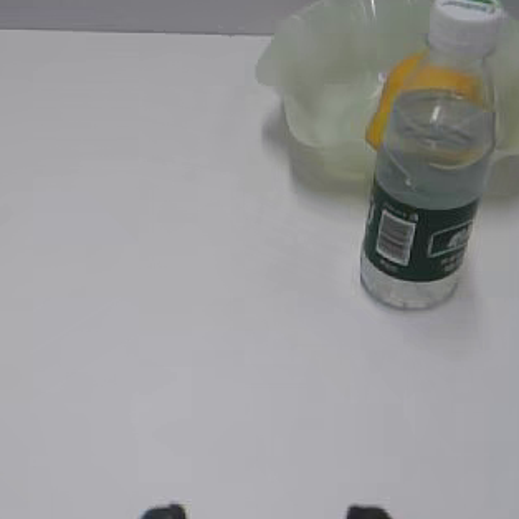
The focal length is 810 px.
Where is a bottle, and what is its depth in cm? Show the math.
Location: (437, 146)
Edge pixels: (384, 138), (489, 160)
Apparent size = sqrt((489 - 384)**2 + (160 - 138)**2) = 107 px
True size ~ 5.4 cm
Distance = focal length * true size / apparent size = 810 * 5.4 / 107 = 40.9 cm
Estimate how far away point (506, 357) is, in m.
0.453
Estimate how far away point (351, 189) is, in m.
0.553
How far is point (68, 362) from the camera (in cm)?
44.9
